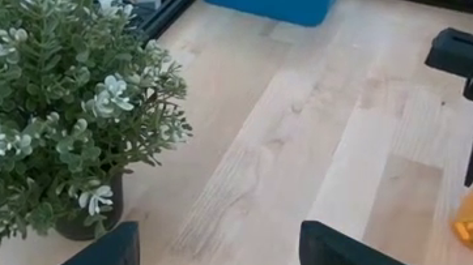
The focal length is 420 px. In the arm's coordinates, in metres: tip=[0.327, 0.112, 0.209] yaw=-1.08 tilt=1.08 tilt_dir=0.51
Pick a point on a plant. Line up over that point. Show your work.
Plant: at (30, 97)
Where the gripper would land: below the picture
Gap right in the picture ≈ -0.093 m
Gap up in the picture ≈ 0.117 m
Picture right, in the arm's axes = (cos(yaw), sin(yaw)) = (cos(-1.08), sin(-1.08)) = (0.471, -0.882)
Picture up, in the arm's axes = (-sin(yaw), cos(yaw)) = (0.882, 0.471)
Move = gap right · picture right + gap up · picture up = -0.093 · (0.471, -0.882) + 0.117 · (0.882, 0.471) = (0.059, 0.137) m
New position = tip + move = (0.327, 0.112) + (0.059, 0.137) = (0.386, 0.249) m
Distance to move = √(0.059² + 0.137²) = 0.149 m
Already lined up (within 0.02 m)? 0.149 ≥ 0.02, so no
